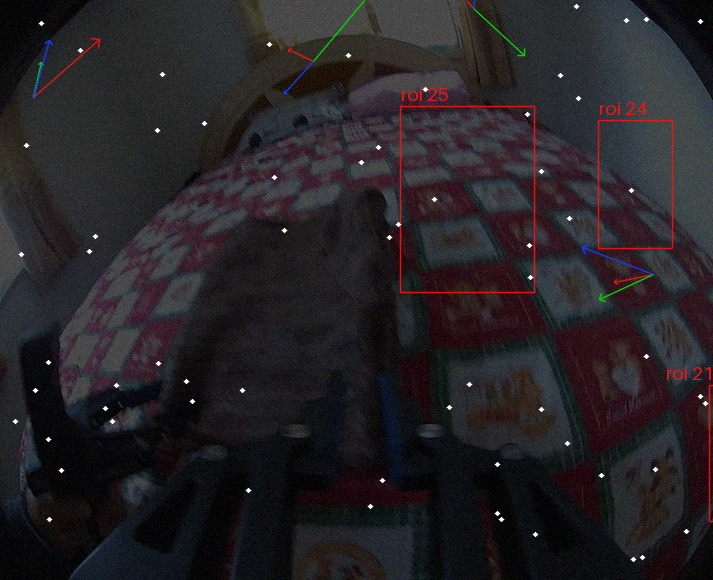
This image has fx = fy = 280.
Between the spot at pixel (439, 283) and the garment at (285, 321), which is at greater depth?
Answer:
the spot at pixel (439, 283)
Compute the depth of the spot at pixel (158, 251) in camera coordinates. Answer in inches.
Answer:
19.2 inches
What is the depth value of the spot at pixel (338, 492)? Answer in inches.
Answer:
4.9 inches
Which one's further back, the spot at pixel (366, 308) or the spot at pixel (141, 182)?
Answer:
the spot at pixel (141, 182)
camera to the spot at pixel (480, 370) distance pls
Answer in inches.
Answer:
6.4 inches
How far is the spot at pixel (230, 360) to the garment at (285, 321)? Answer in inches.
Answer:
2.1 inches
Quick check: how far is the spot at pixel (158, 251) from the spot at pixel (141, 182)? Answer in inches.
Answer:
65.7 inches
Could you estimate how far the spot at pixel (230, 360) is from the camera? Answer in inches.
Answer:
7.4 inches
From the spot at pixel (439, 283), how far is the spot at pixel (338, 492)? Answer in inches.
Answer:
7.1 inches
